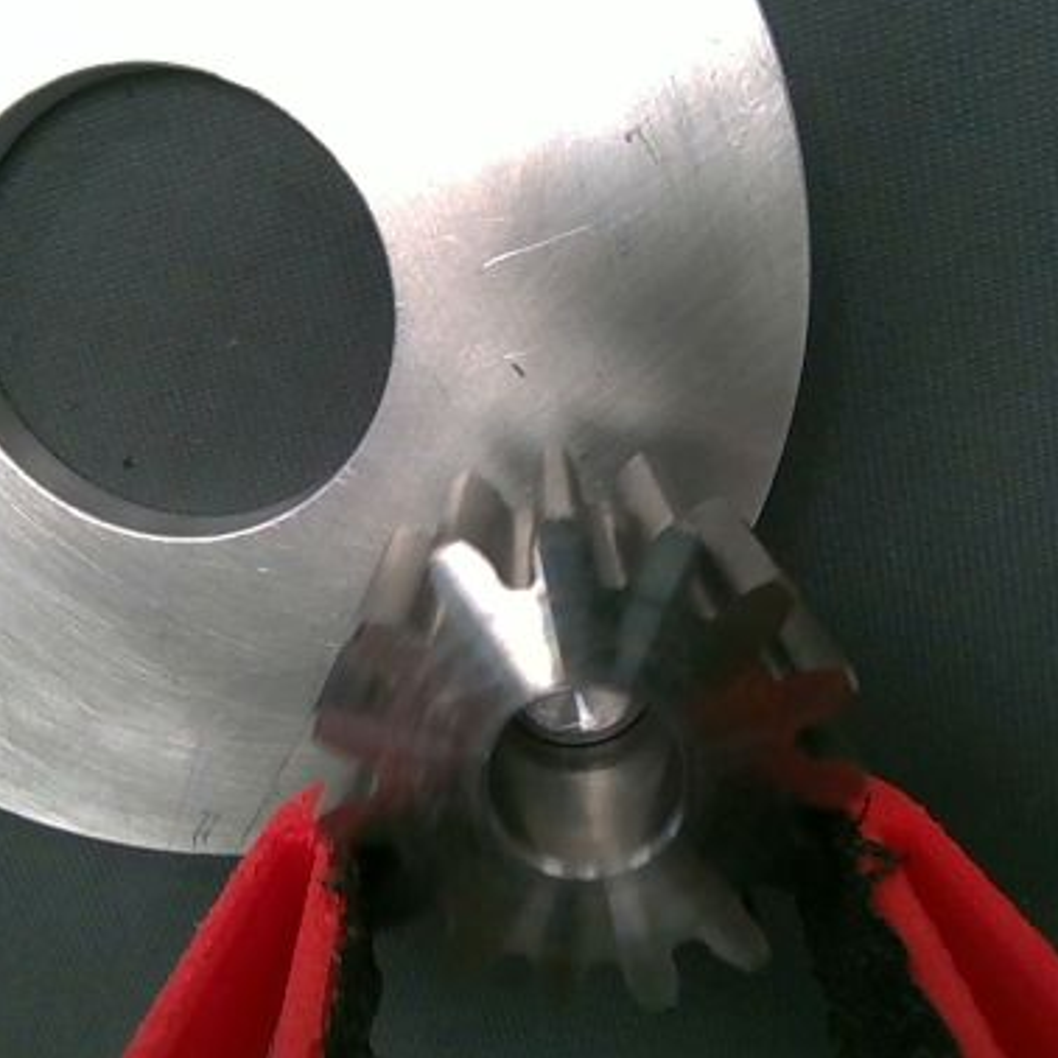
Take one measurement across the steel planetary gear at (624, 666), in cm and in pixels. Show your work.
Actual size ≈ 4.0 cm
Endpoints: (469, 945), (716, 502)
Size in the image = sqrt((716 - 469)^2 + (945 - 502)^2) = 507 px
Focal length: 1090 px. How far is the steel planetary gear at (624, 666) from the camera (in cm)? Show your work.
Distance = focal length * actual size / size in the image = 1090 * 4.0 / 507 = 8.6 cm
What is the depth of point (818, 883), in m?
0.084
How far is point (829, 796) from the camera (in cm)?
8.1
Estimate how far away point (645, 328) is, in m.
0.111
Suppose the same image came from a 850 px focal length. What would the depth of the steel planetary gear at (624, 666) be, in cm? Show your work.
Distance = focal length * actual size / size in the image = 850 * 4.0 / 507 = 6.7 cm
